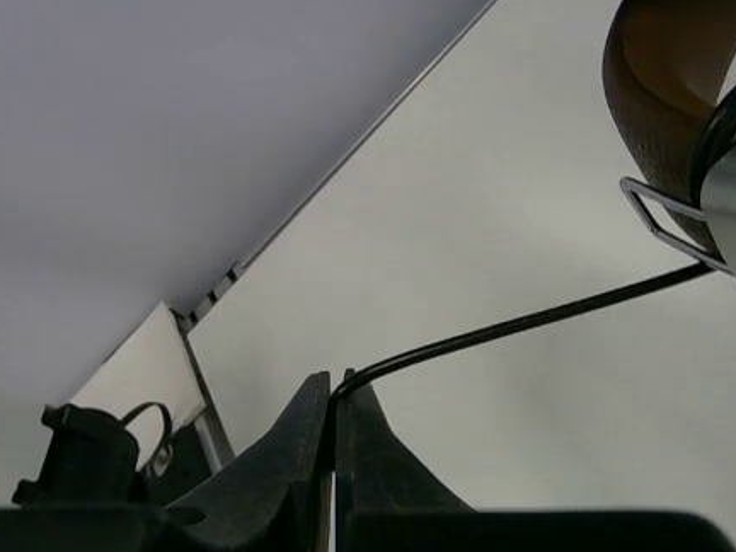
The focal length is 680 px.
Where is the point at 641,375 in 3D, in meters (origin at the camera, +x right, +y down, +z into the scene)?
(0.138, 0.050, 0.339)

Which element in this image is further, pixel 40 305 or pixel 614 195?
pixel 40 305

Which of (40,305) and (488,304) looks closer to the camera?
(488,304)

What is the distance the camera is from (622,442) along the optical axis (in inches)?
12.84

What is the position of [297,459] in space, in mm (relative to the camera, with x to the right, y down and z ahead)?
(-10, 25, 92)

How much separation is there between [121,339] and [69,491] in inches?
13.99

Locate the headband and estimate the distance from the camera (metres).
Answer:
[667,57], 0.158 metres

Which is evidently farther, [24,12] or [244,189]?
[244,189]

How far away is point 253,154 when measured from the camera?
2.211ft

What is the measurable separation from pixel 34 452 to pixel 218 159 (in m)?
0.358

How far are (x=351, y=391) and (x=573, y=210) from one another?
13.11 inches

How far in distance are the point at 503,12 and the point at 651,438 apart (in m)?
0.419

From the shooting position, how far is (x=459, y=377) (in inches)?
16.16

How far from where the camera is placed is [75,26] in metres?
0.564

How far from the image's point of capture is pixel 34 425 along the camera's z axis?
0.390 metres

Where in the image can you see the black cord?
(530, 322)

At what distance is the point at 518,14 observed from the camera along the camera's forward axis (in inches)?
22.94

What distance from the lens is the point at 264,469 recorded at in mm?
89

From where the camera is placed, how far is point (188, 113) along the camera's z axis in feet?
2.072
